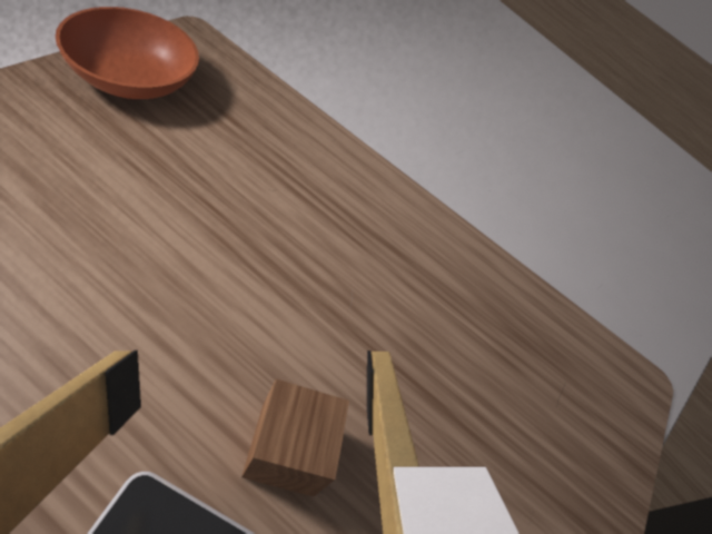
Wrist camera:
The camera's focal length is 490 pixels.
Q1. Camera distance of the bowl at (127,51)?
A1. about 0.434 m

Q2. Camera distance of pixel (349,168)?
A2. about 0.448 m

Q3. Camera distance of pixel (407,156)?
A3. about 0.488 m

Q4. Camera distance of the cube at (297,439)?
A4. about 0.251 m

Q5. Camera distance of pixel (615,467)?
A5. about 0.356 m

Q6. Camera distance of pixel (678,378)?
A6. about 0.431 m

